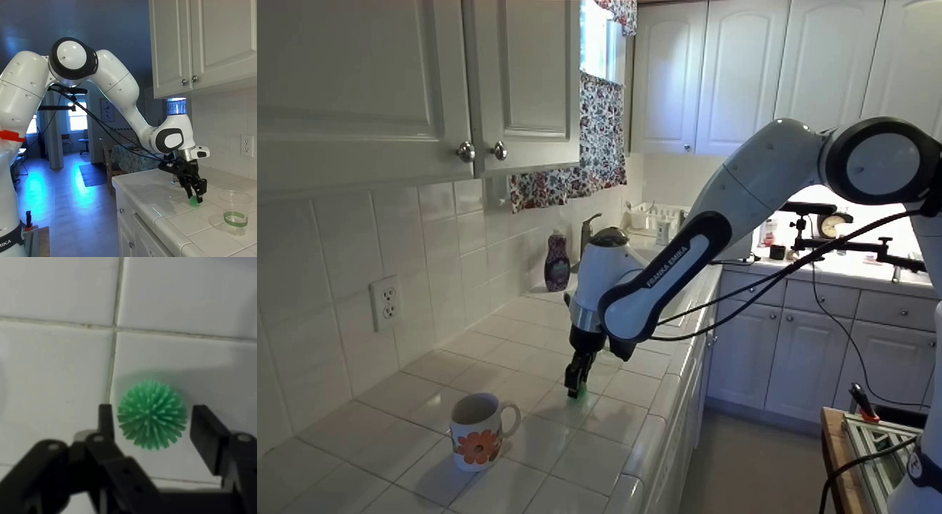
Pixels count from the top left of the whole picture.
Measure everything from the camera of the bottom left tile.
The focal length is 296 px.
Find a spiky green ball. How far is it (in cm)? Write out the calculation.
Pixel: (152, 415)
Endpoints: (124, 396), (181, 436)
Size in pixels = √((181 − 124)² + (436 − 396)²) = 70 px
Real size ≈ 4.0 cm
Depth = focal length × real size / size in pixels = 296 × 4.0 / 70 = 16.9 cm
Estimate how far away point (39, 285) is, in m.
0.156
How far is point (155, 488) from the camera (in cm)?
8.8
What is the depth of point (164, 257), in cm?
14.6
